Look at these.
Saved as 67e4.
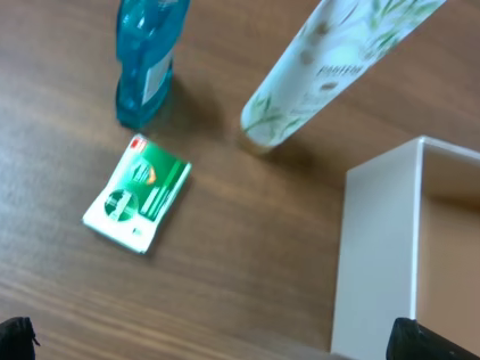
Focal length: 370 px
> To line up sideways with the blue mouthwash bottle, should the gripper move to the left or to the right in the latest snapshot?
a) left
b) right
a) left
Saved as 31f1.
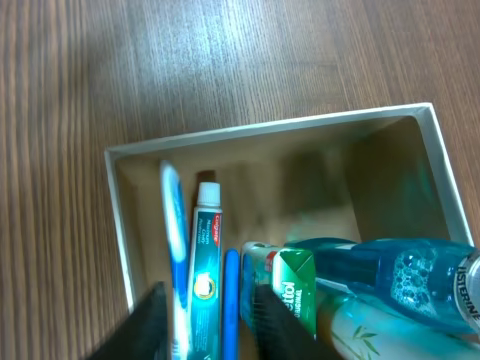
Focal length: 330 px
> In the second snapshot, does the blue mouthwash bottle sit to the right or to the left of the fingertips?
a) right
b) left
a) right
